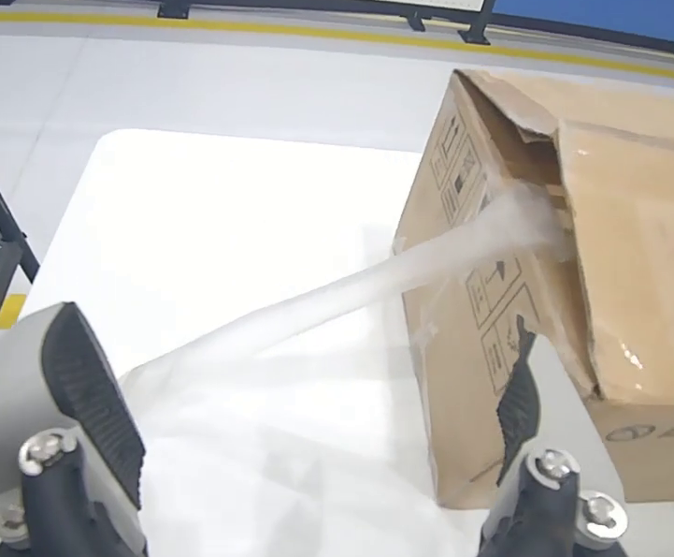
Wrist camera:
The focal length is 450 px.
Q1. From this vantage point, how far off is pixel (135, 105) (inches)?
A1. 62.2

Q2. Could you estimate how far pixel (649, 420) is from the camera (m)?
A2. 0.174

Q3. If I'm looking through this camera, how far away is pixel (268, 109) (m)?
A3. 1.665

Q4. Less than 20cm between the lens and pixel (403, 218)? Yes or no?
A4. No.

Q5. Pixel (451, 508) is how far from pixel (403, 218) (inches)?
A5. 9.0

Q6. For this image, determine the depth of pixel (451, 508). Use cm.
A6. 27.5

